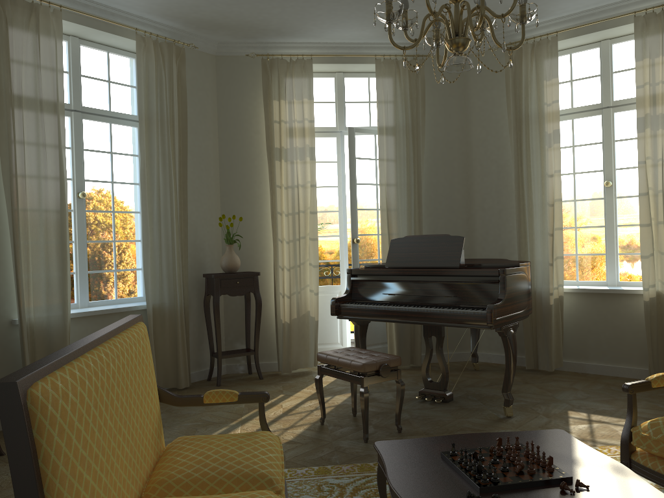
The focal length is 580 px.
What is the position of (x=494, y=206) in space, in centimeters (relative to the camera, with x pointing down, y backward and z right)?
(-47, -640, 181)

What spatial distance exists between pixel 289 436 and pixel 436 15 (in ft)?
9.93

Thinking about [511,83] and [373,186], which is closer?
[511,83]

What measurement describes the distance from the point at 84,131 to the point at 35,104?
828 mm

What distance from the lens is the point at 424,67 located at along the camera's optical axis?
20.9ft

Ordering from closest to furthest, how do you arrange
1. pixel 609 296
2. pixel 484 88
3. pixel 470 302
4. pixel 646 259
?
1. pixel 470 302
2. pixel 646 259
3. pixel 609 296
4. pixel 484 88

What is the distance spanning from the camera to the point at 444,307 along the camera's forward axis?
14.9 ft

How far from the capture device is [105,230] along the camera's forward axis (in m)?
5.59

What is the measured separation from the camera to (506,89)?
20.0 ft

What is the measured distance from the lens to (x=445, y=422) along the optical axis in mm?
4373

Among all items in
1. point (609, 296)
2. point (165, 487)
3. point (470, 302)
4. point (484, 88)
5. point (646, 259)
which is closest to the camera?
point (165, 487)

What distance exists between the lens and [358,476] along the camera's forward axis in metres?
3.39

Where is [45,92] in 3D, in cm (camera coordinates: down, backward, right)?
(-128, -469, -233)

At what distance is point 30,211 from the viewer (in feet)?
15.1

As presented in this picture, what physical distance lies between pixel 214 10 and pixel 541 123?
341 cm

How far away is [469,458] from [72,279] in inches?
171

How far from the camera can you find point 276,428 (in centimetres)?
436

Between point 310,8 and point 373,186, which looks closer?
point 310,8

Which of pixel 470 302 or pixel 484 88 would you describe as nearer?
pixel 470 302

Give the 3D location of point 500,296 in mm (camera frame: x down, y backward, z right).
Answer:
(352, -4304, 1264)

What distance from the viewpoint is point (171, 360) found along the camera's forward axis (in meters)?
5.60

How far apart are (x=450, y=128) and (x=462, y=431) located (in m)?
3.64

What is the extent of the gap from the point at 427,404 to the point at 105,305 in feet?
10.4
